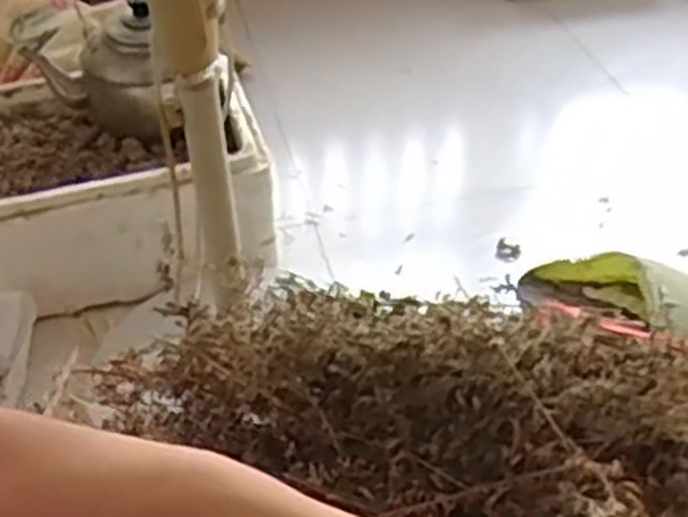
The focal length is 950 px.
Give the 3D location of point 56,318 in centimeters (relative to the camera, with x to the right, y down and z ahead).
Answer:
(-38.3, 8.0, 124.8)

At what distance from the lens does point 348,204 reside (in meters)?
2.063

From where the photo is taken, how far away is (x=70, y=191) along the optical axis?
116.7 cm

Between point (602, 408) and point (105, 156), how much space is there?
2.416ft

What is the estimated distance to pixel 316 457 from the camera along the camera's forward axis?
91.9 centimetres

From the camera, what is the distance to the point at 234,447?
101.7 cm

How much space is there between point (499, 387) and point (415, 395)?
0.081 metres

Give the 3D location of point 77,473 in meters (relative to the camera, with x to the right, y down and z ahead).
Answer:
(-0.099, 0.079, 0.349)

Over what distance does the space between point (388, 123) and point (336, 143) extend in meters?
0.117

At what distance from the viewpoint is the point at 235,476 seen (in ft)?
1.193

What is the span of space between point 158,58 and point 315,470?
417mm

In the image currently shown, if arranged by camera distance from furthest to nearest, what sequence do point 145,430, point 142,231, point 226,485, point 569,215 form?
1. point 569,215
2. point 142,231
3. point 145,430
4. point 226,485

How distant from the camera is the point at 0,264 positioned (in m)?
1.176

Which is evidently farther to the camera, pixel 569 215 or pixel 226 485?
pixel 569 215

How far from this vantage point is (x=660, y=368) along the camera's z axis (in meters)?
0.966

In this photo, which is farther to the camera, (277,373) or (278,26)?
(278,26)

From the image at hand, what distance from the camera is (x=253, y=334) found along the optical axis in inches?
35.40

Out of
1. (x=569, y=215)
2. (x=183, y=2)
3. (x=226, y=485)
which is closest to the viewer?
(x=226, y=485)

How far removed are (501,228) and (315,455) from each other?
28.84 inches

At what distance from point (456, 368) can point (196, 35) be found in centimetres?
40.0

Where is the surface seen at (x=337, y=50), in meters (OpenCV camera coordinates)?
(-0.014, -0.413, 1.883)

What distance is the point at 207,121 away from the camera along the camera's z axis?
89.7cm
